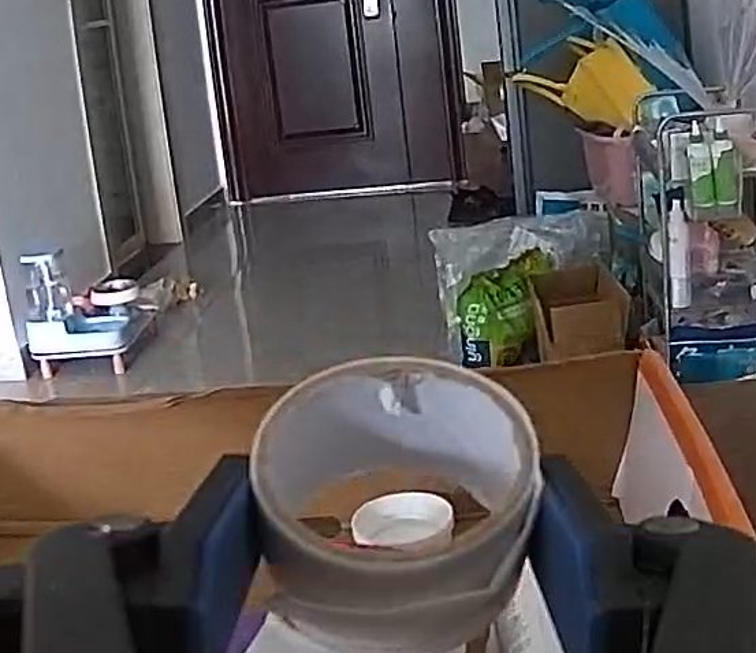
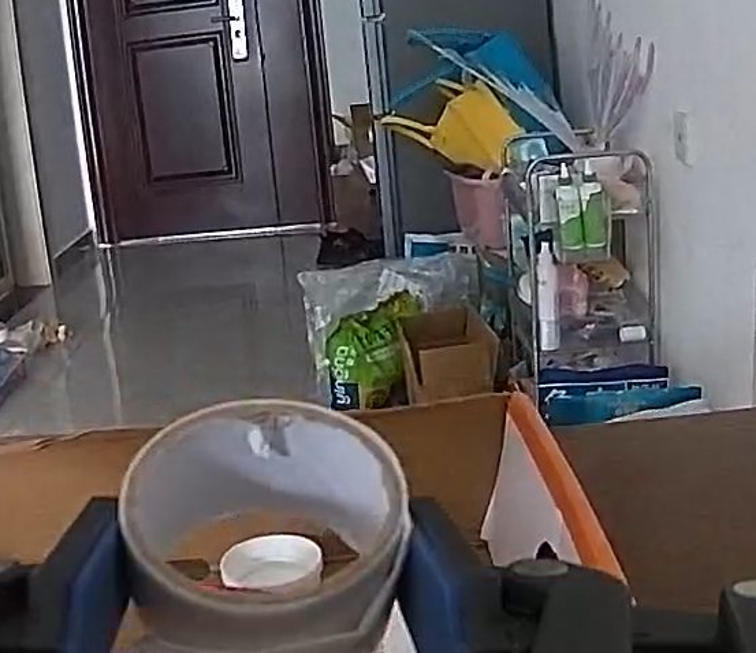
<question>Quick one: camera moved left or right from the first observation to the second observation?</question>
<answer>right</answer>
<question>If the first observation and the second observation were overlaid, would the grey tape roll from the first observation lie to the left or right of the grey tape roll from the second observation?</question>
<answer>right</answer>
